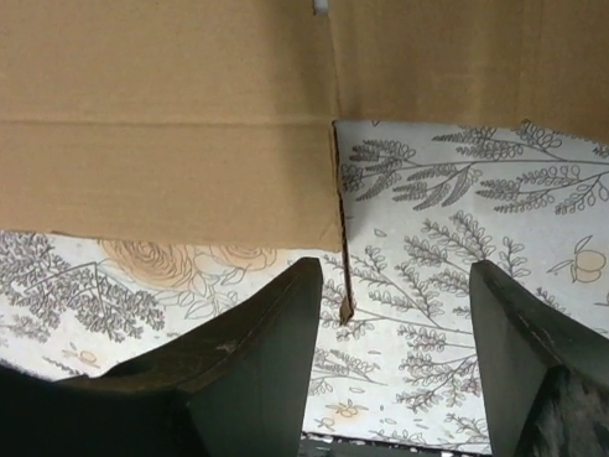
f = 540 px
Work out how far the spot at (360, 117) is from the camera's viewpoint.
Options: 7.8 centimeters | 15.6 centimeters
15.6 centimeters
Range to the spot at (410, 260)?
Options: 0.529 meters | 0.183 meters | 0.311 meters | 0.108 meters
0.183 meters
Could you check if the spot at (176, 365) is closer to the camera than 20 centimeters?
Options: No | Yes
Yes
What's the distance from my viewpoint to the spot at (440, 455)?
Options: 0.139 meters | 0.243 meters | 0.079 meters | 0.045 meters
0.243 meters
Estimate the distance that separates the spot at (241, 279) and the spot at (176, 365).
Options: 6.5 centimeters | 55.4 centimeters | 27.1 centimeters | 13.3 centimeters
13.3 centimeters
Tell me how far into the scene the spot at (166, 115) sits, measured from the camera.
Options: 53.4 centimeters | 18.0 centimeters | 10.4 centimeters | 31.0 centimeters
18.0 centimeters
